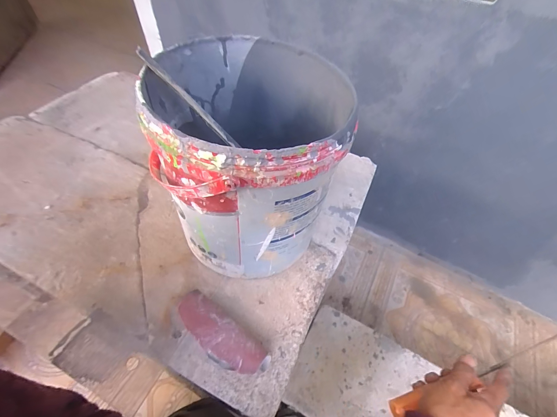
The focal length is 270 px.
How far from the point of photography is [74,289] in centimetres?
30.5

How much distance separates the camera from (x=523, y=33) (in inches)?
15.56

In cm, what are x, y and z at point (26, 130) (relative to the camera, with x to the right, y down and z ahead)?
(-42.4, -13.2, 46.1)

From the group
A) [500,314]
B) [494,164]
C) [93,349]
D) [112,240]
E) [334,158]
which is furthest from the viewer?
[500,314]

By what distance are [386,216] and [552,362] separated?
1.660 ft

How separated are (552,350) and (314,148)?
897mm

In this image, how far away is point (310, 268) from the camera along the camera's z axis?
339 mm

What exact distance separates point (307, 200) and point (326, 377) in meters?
0.45

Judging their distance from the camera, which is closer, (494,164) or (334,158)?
(334,158)

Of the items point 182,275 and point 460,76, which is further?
point 460,76

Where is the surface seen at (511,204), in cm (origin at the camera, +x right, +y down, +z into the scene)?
(48.6, -0.9, 57.0)

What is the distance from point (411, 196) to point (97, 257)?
25.86 inches

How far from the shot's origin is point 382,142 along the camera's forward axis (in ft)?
2.06

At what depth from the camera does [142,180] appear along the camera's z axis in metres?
0.40

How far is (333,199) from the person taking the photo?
40.7 cm

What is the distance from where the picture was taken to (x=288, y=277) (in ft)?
1.08

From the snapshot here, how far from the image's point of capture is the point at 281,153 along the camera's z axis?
0.569ft

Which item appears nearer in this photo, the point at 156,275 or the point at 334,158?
the point at 334,158

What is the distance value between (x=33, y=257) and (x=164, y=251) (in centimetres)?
14.8

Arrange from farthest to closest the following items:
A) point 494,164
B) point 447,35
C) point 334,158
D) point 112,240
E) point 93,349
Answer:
point 494,164 → point 447,35 → point 112,240 → point 93,349 → point 334,158

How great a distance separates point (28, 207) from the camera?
362 millimetres

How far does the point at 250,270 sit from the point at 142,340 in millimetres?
128

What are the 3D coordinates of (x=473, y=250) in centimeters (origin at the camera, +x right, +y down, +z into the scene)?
(50.5, 10.9, 71.0)
